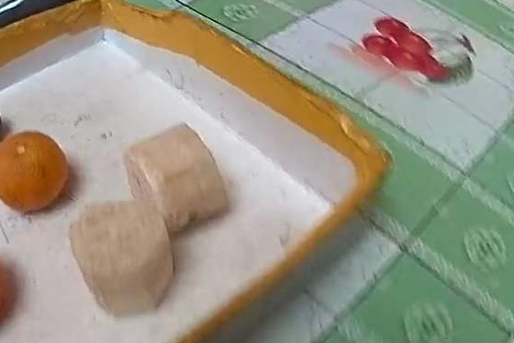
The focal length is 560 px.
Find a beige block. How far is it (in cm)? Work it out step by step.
Position in the image: (174, 174)
Opposite edges: (155, 135), (194, 222)
Size in the image = √((194 − 155)² + (222 − 135)²) = 95 px
True size ≈ 3.5 cm
Distance = focal length × true size / size in the image = 560 × 3.5 / 95 = 20.6 cm
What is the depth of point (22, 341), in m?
0.186
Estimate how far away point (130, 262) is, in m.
0.171
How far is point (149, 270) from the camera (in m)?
0.176
